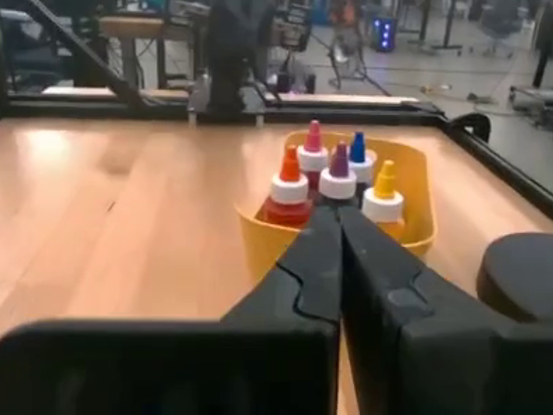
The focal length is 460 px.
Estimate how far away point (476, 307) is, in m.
0.062
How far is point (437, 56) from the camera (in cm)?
478.1
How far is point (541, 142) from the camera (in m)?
3.421
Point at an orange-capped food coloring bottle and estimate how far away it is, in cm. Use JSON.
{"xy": [289, 203], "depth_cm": 34.0}
